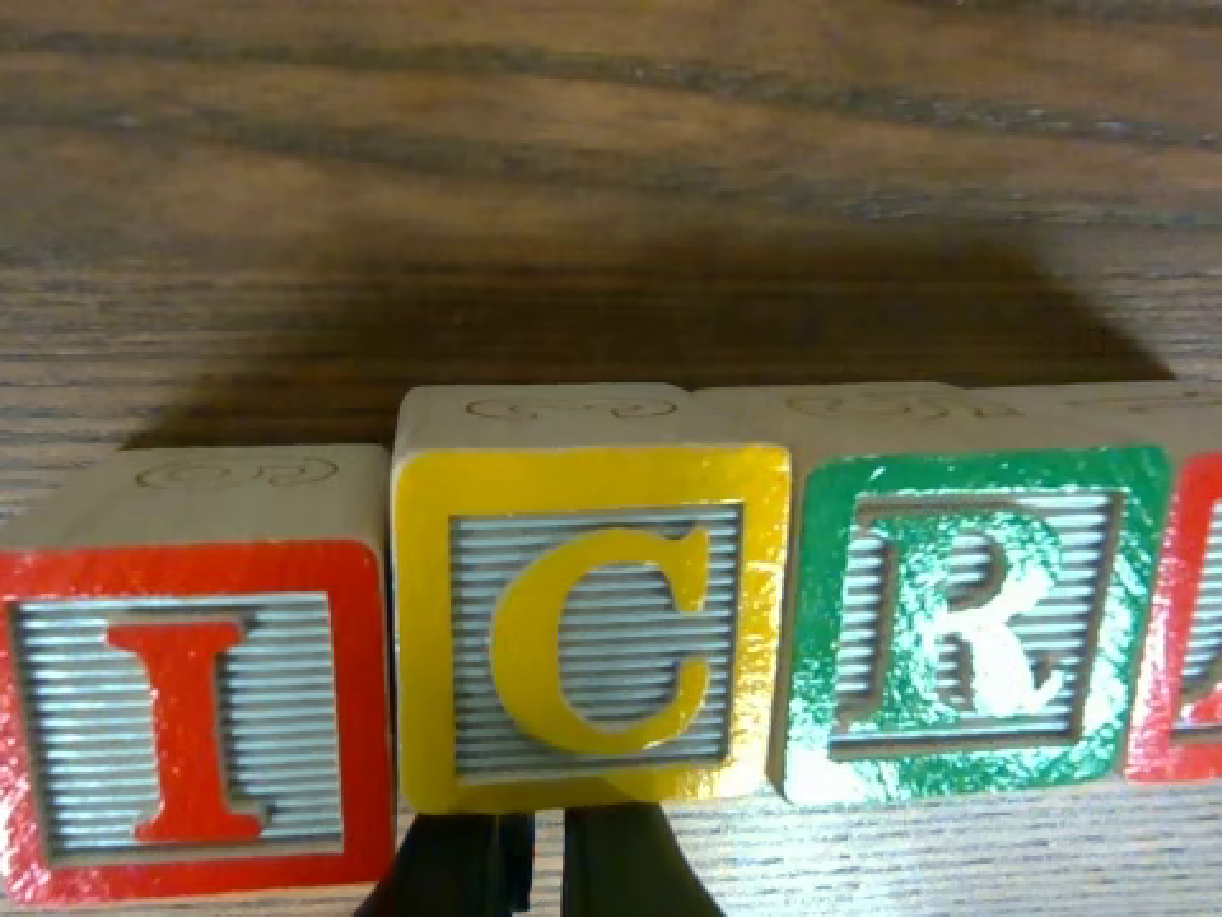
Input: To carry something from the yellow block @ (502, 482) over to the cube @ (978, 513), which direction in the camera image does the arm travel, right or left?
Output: right
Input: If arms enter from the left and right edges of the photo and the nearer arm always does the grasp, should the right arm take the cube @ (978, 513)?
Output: yes
